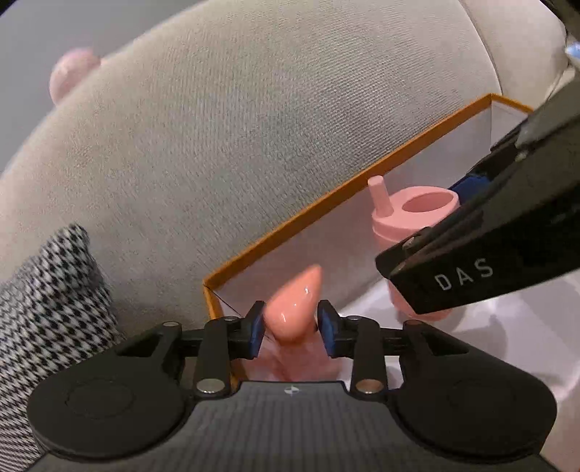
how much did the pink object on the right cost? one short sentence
I can't tell its price from the photo.
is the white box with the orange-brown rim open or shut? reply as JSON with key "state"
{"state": "open"}
Quick one: depth of the glossy coral teardrop knob at pixel (294,307)?
Approximately 12.6 centimetres.
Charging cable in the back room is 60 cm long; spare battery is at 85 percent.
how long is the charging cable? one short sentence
The charging cable is 60 cm long.
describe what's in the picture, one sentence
Black gripper fingers are around a coral-pink pointed object by a white box with an orange-brown rim, with a second black robot arm and another pink object on the right and grey upholstery behind.
